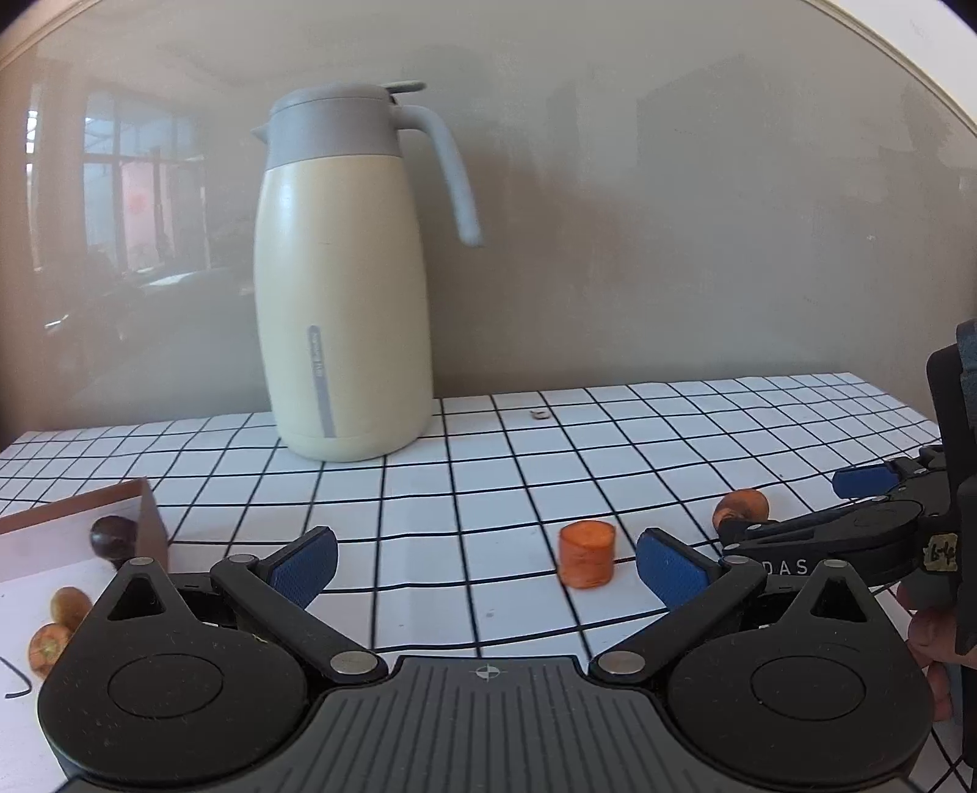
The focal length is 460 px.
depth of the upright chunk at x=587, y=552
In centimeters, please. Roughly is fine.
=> about 21 cm
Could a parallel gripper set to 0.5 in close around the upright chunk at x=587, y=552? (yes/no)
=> no
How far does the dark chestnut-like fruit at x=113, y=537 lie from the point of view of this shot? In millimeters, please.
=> about 186 mm
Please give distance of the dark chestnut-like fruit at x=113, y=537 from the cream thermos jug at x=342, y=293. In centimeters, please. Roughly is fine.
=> about 21 cm
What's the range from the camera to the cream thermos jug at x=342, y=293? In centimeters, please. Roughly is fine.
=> about 28 cm
